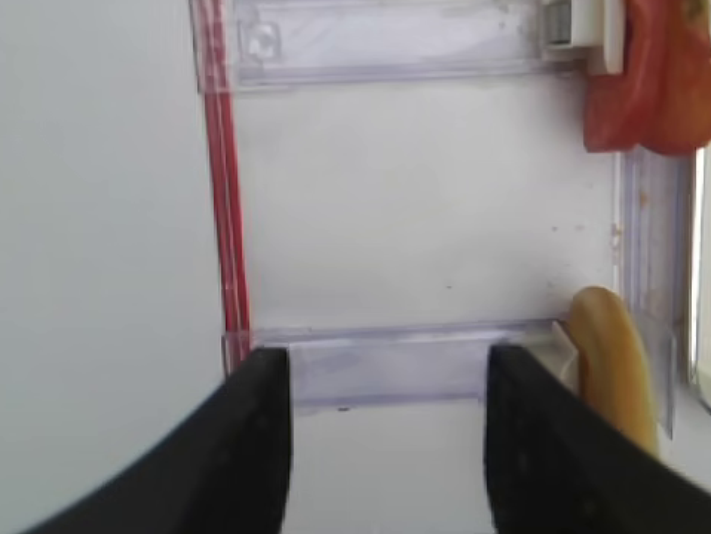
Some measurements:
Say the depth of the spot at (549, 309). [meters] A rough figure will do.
About 0.31 metres.

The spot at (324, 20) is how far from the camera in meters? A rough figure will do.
About 0.28 metres.

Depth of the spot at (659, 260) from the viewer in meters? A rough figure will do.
About 0.30 metres.

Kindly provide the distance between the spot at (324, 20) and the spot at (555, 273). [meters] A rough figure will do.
About 0.14 metres.

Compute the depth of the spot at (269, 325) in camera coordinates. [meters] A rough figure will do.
About 0.31 metres.

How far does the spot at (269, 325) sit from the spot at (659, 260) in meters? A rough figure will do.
About 0.17 metres.

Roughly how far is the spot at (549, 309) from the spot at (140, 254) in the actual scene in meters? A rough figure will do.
About 0.17 metres.

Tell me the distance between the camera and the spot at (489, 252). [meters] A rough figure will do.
About 0.30 metres.

